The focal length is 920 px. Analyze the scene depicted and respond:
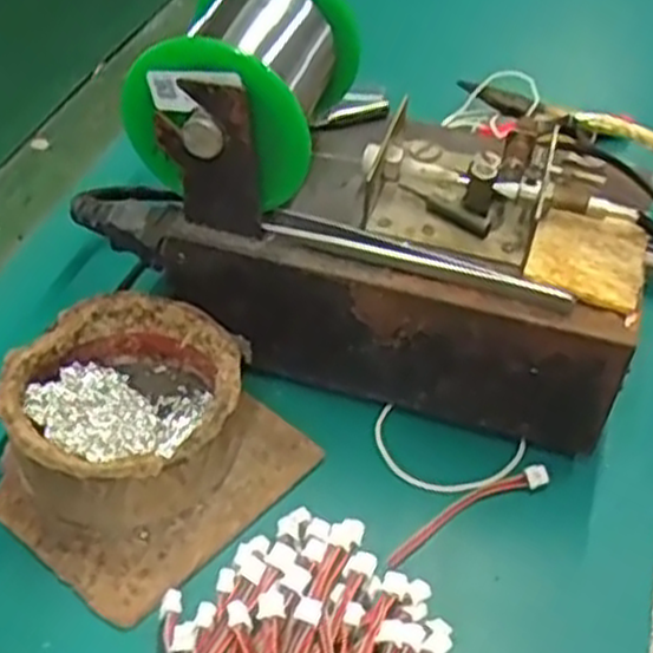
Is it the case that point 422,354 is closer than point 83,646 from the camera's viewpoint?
No

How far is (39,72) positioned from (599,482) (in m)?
0.400

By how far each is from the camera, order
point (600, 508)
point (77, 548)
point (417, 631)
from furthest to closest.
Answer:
point (600, 508), point (77, 548), point (417, 631)

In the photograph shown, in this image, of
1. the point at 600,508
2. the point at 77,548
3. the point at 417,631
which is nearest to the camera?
the point at 417,631

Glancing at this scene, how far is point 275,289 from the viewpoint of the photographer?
13.94 inches

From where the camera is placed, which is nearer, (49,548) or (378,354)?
(49,548)

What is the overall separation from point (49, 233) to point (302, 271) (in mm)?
164

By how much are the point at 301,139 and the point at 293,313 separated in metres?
0.072

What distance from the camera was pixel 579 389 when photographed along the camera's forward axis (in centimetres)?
34.1

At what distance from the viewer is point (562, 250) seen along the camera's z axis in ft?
1.133

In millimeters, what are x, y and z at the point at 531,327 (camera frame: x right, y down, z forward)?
(73, 0, 328)

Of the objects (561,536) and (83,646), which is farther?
(561,536)

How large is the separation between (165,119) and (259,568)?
15.6 centimetres

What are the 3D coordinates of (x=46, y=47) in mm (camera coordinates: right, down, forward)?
(-172, -172, 572)

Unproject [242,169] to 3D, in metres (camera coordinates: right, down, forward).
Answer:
(-0.030, -0.056, 0.327)

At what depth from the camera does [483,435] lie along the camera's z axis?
377 mm

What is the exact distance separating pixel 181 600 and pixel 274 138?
0.523 feet

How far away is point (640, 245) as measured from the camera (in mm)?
349

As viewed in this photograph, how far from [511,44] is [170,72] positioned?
621mm

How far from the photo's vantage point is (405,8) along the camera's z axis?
2.970 ft

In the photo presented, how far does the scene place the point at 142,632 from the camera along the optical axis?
0.308 m

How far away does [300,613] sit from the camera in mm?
294

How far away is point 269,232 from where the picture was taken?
34.9 cm
